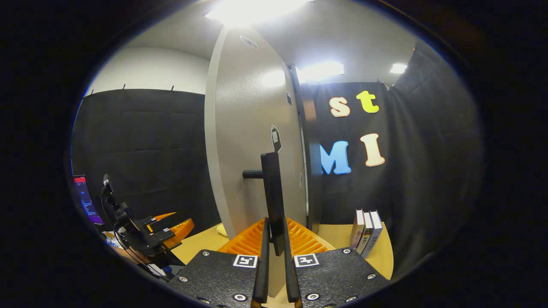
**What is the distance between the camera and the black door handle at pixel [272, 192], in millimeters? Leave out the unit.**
124

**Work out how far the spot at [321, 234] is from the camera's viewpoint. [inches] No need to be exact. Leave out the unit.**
28

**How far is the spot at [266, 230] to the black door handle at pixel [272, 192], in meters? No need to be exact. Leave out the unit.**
0.04

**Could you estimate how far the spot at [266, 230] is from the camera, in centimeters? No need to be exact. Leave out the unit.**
11

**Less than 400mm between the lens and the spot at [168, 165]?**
no

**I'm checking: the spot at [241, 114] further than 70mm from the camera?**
yes

